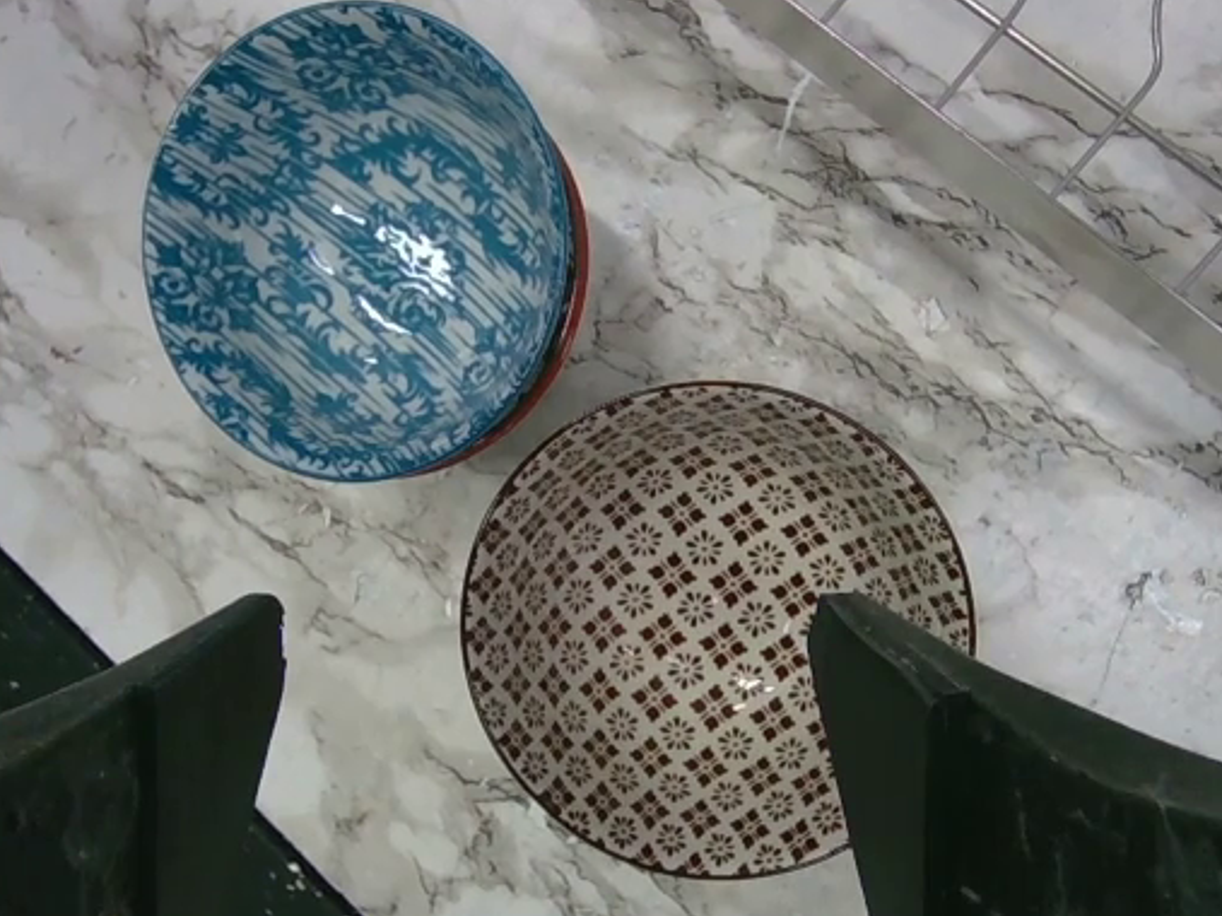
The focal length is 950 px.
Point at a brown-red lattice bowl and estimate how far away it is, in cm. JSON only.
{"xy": [719, 623], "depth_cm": 26.3}
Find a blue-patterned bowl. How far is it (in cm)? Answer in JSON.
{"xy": [357, 237], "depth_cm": 28.4}
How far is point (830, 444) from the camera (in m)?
0.217
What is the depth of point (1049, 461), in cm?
28.0
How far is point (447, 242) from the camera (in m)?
0.279
